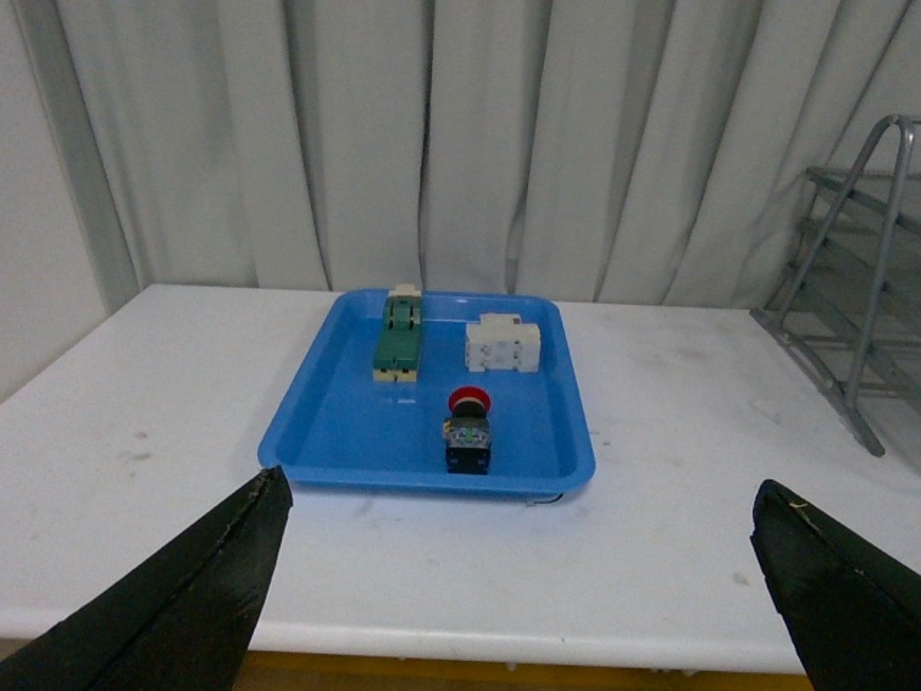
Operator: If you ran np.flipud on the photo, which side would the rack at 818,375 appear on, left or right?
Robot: right
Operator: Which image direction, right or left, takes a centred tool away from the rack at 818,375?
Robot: left
